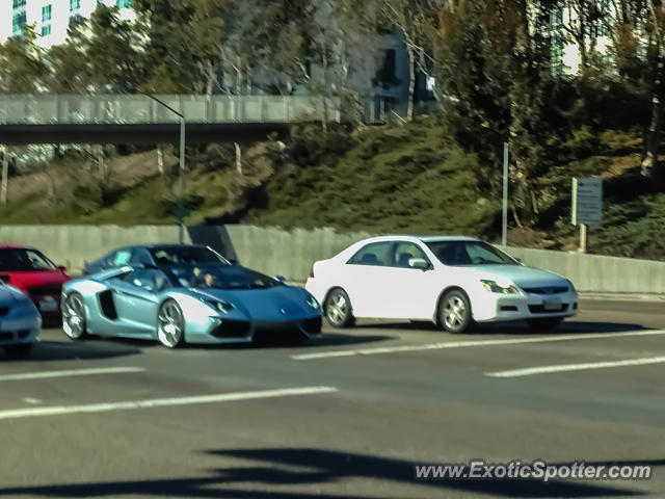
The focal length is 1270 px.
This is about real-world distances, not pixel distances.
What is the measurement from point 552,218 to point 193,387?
3020 centimetres

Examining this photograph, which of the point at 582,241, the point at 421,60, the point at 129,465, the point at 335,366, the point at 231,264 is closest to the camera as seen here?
the point at 129,465

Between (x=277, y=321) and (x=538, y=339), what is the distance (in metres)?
3.77

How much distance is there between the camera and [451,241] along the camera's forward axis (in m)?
19.6

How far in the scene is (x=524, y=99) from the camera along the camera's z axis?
3841cm

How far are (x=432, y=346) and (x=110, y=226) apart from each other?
4285 cm

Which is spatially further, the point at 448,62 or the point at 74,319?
the point at 448,62

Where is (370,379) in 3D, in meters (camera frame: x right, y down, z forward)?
(0.38, 1.32, 12.86)

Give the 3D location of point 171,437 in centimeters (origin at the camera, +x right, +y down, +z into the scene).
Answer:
(-117, 137, 930)

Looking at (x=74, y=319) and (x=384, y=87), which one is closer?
(x=74, y=319)

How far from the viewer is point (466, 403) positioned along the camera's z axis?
36.0ft

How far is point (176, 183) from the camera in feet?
189

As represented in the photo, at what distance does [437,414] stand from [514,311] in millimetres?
7759

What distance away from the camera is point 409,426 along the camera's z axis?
9.71m

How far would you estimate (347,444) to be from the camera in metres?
8.96

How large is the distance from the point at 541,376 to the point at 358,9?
4592 centimetres

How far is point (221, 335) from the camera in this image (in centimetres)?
1605

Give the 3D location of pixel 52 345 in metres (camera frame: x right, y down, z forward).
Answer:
(-3.77, 1.29, 17.12)

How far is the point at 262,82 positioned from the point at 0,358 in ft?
191

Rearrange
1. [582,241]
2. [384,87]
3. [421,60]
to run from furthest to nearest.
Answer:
[384,87] > [421,60] > [582,241]

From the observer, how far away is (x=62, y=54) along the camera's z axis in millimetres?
70812

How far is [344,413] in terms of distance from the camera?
10.5m
